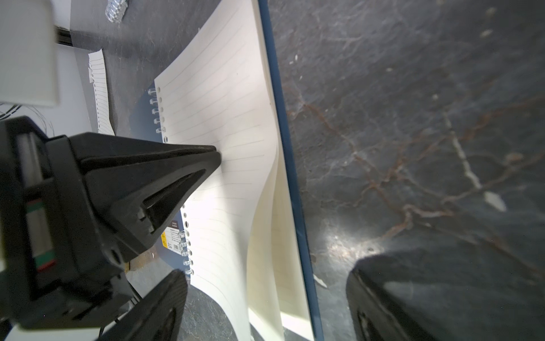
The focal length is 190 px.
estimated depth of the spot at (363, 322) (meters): 0.082
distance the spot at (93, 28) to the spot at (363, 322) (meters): 0.571
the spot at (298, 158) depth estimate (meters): 0.107
